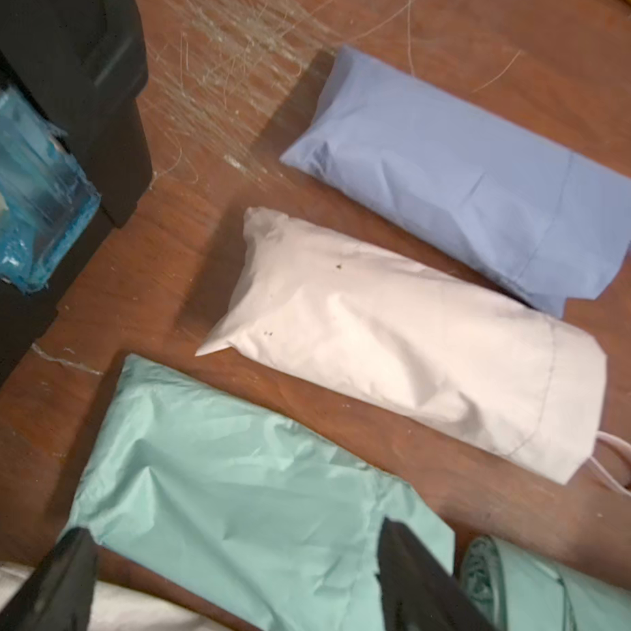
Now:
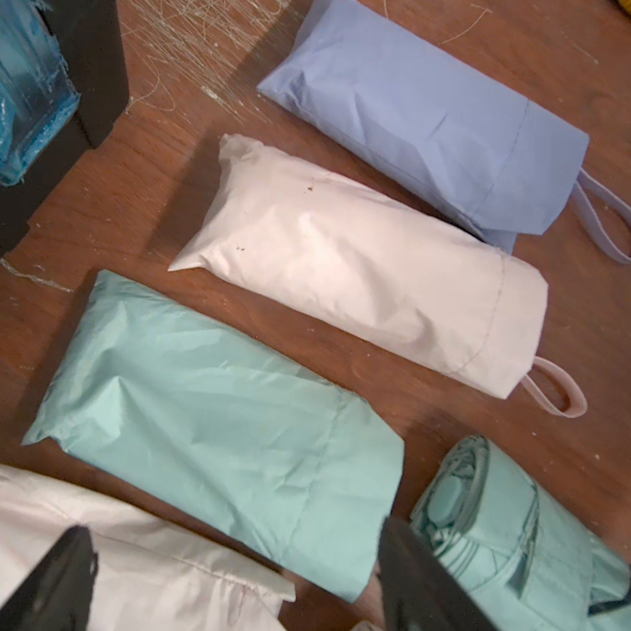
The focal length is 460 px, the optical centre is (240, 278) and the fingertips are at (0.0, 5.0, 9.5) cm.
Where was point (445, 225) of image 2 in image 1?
[486, 293]
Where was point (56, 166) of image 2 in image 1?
[81, 255]
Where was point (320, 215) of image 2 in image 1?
[350, 294]
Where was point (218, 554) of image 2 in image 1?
out of view
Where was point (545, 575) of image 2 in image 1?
out of view
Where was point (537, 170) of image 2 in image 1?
[587, 231]
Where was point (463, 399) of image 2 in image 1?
[518, 479]
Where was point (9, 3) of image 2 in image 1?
[23, 136]
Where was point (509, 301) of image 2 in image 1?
[562, 378]
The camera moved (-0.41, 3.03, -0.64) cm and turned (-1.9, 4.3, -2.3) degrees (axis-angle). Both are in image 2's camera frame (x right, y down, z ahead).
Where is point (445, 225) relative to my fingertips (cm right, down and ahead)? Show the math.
Same point in image 1: (486, 293)
Lens distortion: small
With the camera's turn undone = (486, 293) rotated by (1.9, -4.3, 2.3) degrees = (443, 286)
Parallax in y = 286 - 225 = 61 px
Pixels from centre = 286 - 278 = 8 px
Depth = (focal length * move down - pixels from centre * move ahead) / parallax = (460 * 3.03 - 8 * (-0.64)) / 61 = (1393.8 - (-5.12)) / 61 = 1398.92 / 61 = 22.9 cm
Right of the camera ~ 10.3 cm
Down from the camera ~ -2.5 cm
Offset = (right, down, depth) - fingertips = (10.3, -2.5, 22.9) - (0.0, 5.0, 9.5) = (10.3, -7.5, 13.4) cm
Is that point where the fingertips would close? no
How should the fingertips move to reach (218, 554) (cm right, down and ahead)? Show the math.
Same point in image 1: out of view, so can't triangulate
Estimated depth ~ 21.7 cm
Right of the camera ~ -1.0 cm
Down from the camera ~ 12.2 cm
Offset = (right, down, depth) - fingertips = (-1.0, 12.2, 21.7) - (0.0, 5.0, 9.5) = (-1.0, 7.2, 12.2) cm
Is that point where the fingertips would close? no
